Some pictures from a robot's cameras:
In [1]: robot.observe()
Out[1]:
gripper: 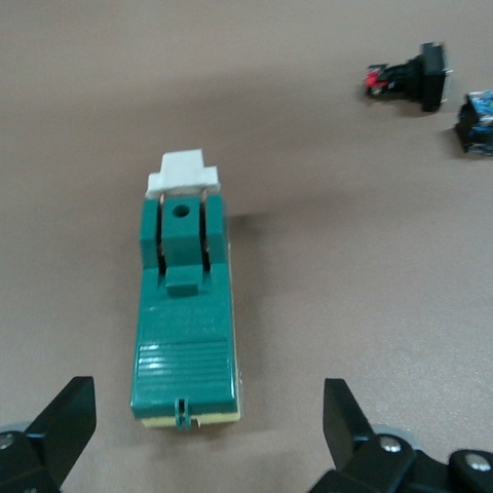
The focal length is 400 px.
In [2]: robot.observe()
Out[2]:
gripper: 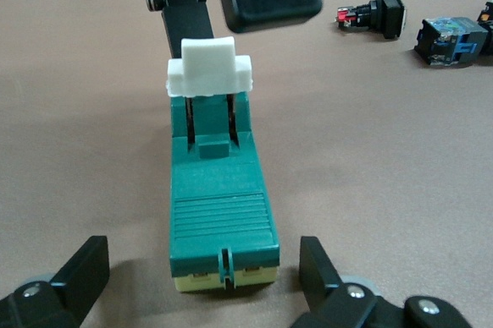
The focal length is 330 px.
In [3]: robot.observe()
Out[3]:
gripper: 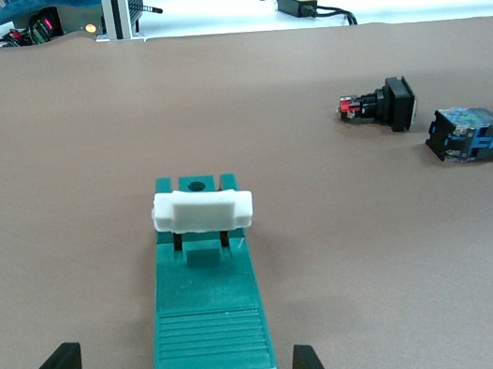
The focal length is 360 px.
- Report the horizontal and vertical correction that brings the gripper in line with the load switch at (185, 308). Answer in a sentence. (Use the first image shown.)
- The alignment correction needed for the load switch at (185, 308) in the gripper's frame is 1.3 cm left and 3.3 cm up.
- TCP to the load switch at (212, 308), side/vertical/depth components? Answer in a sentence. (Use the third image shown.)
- The move that takes the tool tip to the load switch at (212, 308), in its own frame, is 1.2 cm right, 3.2 cm up and 1.7 cm back.
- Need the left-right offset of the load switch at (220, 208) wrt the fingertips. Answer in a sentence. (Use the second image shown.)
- The side-to-side move that centers the gripper on the load switch at (220, 208) is 0.9 cm right.
